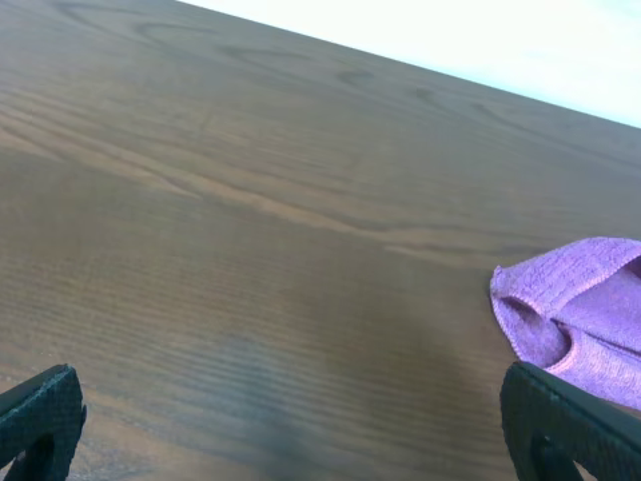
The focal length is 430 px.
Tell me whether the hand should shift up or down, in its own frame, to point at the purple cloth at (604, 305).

Go down.

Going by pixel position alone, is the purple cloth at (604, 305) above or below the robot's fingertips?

The purple cloth at (604, 305) appears above the robot's fingertips in the photo.

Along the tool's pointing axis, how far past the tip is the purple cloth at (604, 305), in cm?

Estimated 16.5cm.

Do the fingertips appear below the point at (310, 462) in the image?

No.

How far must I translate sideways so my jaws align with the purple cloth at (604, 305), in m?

0.207m to the right, roughly.

